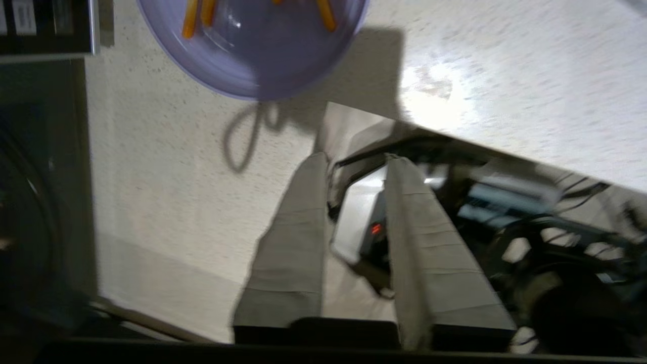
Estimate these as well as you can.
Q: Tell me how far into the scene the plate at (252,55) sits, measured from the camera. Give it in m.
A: 0.300 m
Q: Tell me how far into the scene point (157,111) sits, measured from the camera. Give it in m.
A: 0.320 m
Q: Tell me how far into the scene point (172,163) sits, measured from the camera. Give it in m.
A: 0.342 m
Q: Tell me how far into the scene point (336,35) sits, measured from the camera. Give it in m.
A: 0.278 m
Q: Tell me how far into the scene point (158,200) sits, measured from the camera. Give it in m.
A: 0.364 m
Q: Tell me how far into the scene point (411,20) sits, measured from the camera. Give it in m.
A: 0.280 m
